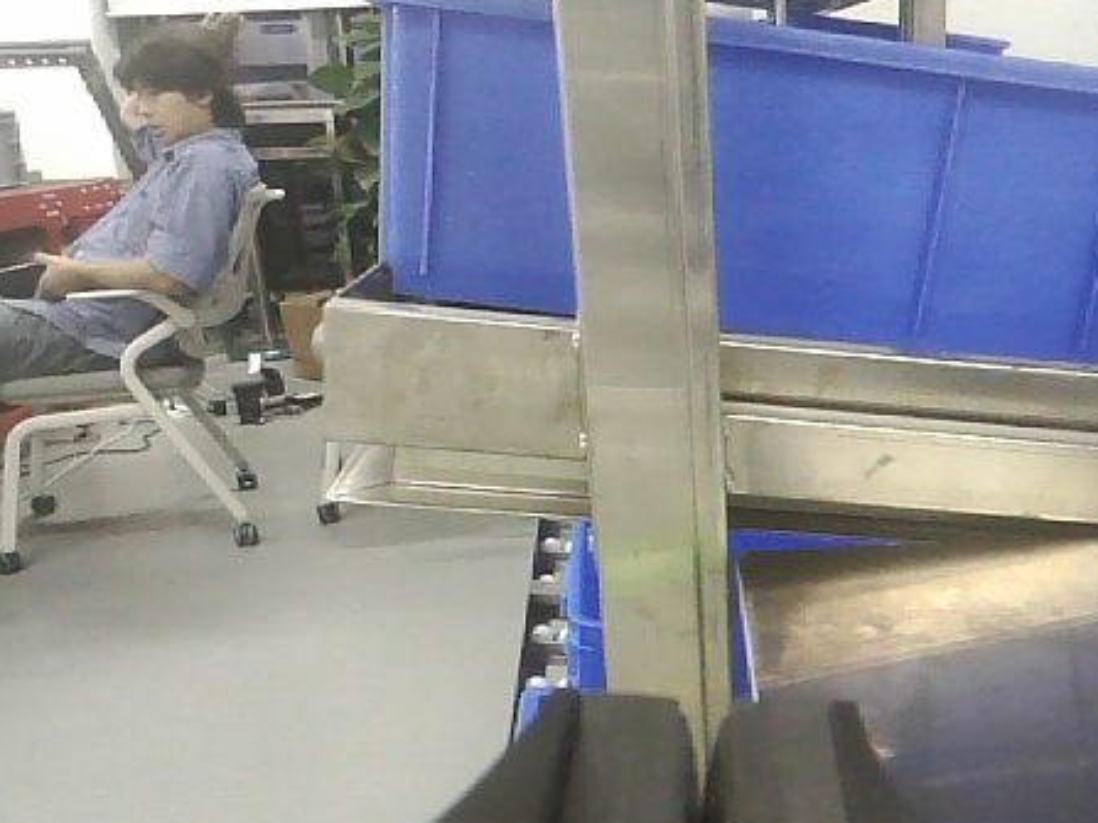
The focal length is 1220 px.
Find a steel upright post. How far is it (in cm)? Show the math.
Location: (639, 325)
Endpoints: (579, 359), (719, 350)
Apparent size = √((719 − 579)² + (359 − 350)²) = 140 px
Real size ≈ 6.4 cm
Distance = focal length × real size ÷ apparent size = 1220 × 6.4 ÷ 140 = 55.8 cm
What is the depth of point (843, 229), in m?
0.695
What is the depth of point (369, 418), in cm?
58.9
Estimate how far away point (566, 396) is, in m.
0.584
